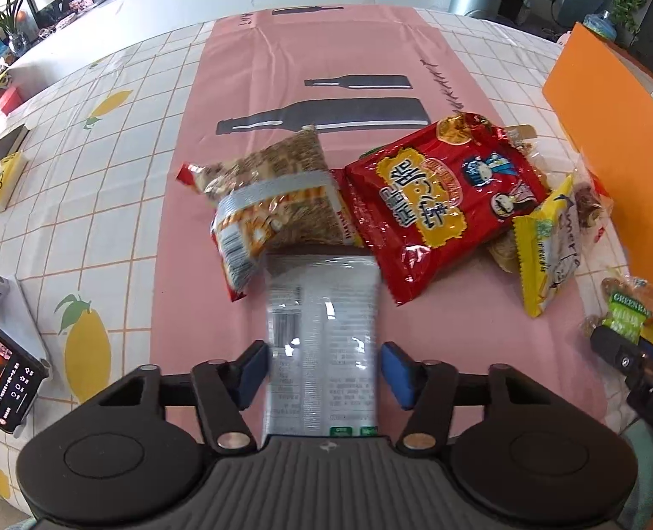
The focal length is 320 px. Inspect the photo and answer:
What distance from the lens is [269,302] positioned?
16.0 cm

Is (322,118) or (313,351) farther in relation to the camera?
(322,118)

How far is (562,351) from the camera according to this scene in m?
0.163

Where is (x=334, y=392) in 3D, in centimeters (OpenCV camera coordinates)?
(0.4, 6.0, 14.1)

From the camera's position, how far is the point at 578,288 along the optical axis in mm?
182

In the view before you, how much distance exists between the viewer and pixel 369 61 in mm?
275

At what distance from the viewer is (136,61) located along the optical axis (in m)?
0.298

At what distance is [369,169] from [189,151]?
144 mm

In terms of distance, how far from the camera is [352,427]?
134 mm

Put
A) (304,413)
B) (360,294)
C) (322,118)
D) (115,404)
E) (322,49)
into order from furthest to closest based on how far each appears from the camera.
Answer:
(322,49)
(322,118)
(360,294)
(304,413)
(115,404)

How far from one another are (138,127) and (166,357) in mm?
218

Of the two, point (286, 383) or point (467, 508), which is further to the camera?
point (286, 383)

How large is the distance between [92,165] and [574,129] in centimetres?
49.0

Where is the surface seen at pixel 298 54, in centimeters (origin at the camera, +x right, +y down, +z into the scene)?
(-3.0, -22.2, 28.0)

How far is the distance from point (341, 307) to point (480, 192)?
0.344 feet

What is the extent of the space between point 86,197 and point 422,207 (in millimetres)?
265

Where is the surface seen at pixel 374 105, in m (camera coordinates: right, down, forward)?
(0.040, -0.138, 0.245)

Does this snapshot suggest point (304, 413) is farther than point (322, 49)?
No

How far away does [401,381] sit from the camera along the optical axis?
0.370ft

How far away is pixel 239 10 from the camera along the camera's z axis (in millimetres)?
357

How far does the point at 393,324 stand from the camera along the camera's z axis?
0.172 m

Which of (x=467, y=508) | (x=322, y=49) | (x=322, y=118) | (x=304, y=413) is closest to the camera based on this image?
(x=467, y=508)

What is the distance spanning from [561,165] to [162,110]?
386 mm
